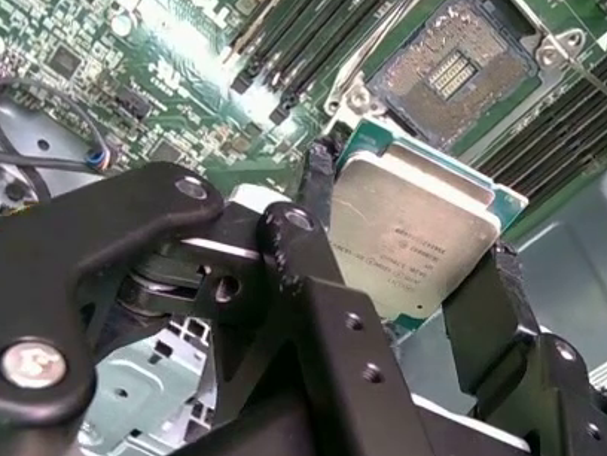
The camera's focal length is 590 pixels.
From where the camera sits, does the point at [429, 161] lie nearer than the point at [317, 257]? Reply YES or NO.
NO
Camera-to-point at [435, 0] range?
0.246 meters
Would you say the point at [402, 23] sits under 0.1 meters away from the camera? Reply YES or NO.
NO
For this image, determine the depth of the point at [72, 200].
0.092 meters
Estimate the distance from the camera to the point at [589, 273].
0.248 meters
